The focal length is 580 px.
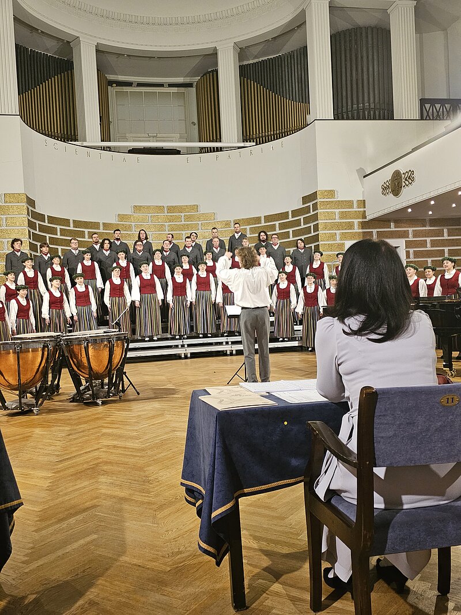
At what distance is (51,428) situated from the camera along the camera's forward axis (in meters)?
4.54

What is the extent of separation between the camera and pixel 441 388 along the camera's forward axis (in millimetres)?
1351

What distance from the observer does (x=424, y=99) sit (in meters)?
13.1

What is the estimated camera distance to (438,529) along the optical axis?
57.1 inches

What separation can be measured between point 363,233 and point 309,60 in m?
4.01

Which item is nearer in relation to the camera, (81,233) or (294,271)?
(294,271)

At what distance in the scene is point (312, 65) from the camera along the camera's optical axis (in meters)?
12.6

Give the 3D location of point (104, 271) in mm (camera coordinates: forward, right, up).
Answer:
(10781, -2361, 678)

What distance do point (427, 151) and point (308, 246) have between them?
3.59 metres

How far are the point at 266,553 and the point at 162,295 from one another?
8.06 meters

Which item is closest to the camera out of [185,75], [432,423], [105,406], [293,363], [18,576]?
[432,423]

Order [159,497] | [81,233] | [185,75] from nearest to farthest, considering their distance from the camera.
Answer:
[159,497]
[81,233]
[185,75]

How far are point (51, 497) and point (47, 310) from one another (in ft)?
21.7

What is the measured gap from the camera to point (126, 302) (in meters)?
9.89

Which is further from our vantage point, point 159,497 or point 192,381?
point 192,381

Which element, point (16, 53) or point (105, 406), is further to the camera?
point (16, 53)

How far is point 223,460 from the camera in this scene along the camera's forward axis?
1701mm

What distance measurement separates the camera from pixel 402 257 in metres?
12.3

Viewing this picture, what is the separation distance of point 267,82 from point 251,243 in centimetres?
427

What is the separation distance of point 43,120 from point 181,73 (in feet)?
13.3

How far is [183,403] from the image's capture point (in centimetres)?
527

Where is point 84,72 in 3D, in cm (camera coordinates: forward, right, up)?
(1338, -337, 543)

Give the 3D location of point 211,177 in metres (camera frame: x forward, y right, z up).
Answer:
(13.66, -0.46, 3.08)
